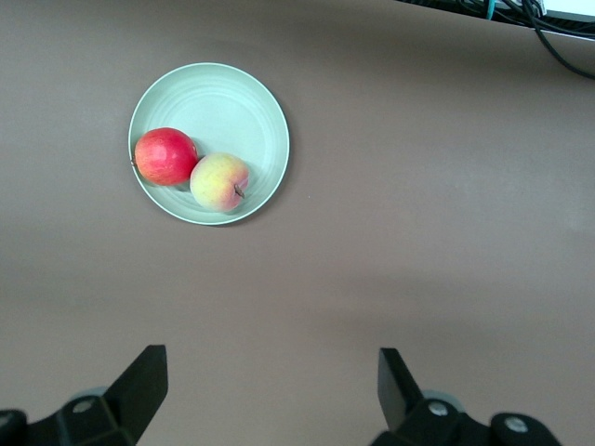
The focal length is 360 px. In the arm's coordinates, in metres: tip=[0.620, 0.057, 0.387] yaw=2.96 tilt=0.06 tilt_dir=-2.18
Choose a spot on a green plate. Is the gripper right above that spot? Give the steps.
Green plate: pixel (232, 102)
Spot straight below the gripper: (284, 249)
Offset right in the image ≈ -0.071 m
Offset up in the image ≈ 0.217 m
Image right, in the arm's axes = (cos(yaw), sin(yaw)) = (cos(2.96), sin(2.96)) = (-0.984, 0.181)
Image up, in the arm's axes = (-sin(yaw), cos(yaw)) = (-0.181, -0.984)
Move = offset right × image right + offset up × image up = -0.071 × (-0.984, 0.181) + 0.217 × (-0.181, -0.984) = (0.031, -0.226) m
Target = tip + move = (0.620, 0.057) + (0.031, -0.226) = (0.651, -0.169) m
Length of the move = √(0.031² + (-0.226)²) = 0.228 m
Lined up (within 0.02 m)? 0.228 ≥ 0.02, so no
